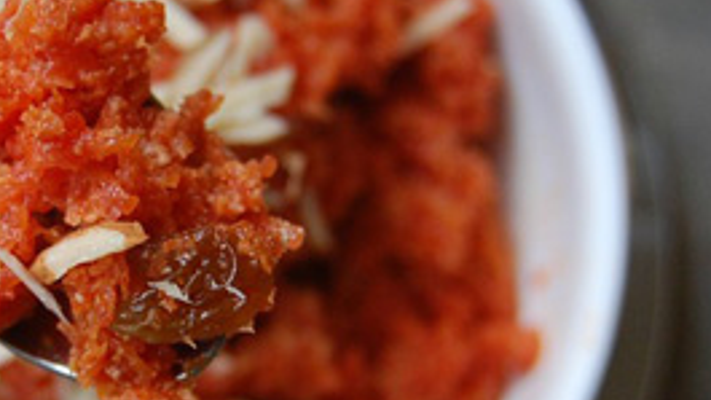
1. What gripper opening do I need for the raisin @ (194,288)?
0.4 inches
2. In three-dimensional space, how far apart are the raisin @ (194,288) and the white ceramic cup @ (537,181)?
2.6 inches
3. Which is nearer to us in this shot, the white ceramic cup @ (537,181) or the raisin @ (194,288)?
the raisin
